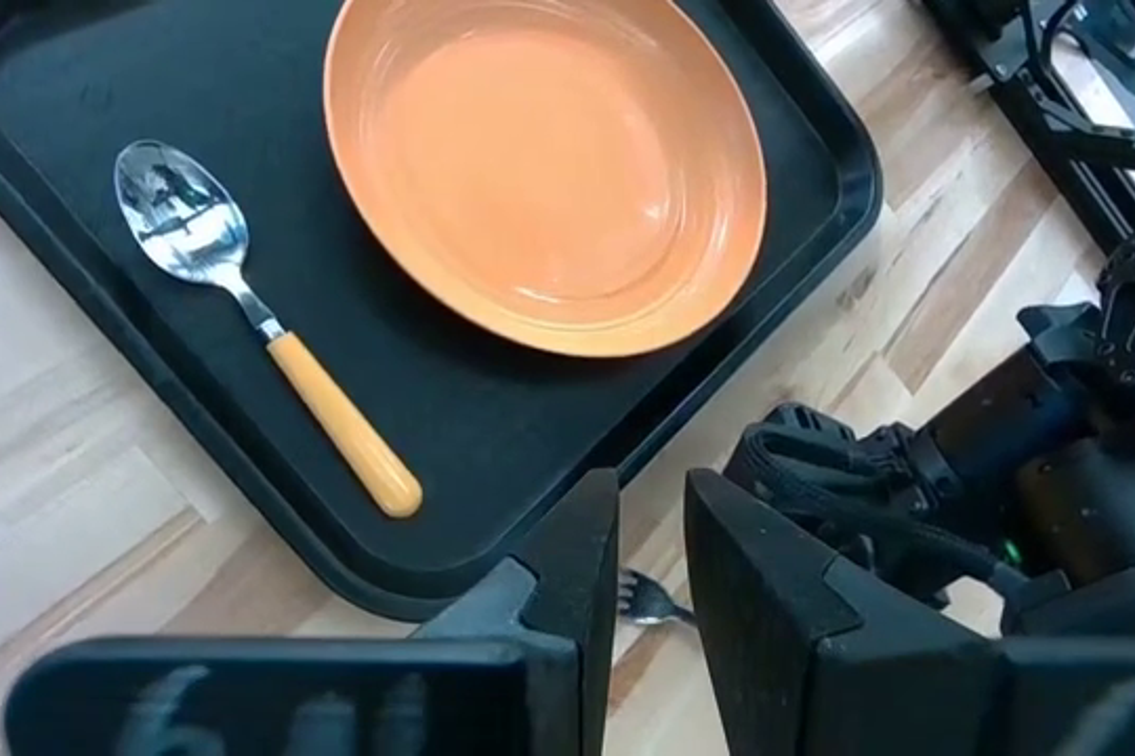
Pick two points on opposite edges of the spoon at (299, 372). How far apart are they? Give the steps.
True size ≈ 19.7 cm
Edges: (128, 145), (407, 516)
Apparent size = sqrt((407 - 128)^2 + (516 - 145)^2) = 464 px
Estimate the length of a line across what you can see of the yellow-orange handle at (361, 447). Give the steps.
True size ≈ 9.7 cm
Edges: (276, 340), (412, 511)
Apparent size = sqrt((412 - 276)^2 + (511 - 340)^2) = 218 px
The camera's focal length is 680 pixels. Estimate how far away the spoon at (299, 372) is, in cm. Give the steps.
Distance = focal length * true size / apparent size = 680 * 19.7 / 464 = 28.9 cm
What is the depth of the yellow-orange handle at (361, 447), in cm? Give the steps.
Distance = focal length * true size / apparent size = 680 * 9.7 / 218 = 30.3 cm
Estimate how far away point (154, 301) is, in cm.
29.1
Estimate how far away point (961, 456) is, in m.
0.26
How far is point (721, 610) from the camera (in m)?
0.09
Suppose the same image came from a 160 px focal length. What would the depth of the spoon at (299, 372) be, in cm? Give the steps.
Distance = focal length * true size / apparent size = 160 * 19.7 / 464 = 6.8 cm
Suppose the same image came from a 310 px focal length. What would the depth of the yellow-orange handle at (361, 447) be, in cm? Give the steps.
Distance = focal length * true size / apparent size = 310 * 9.7 / 218 = 13.8 cm
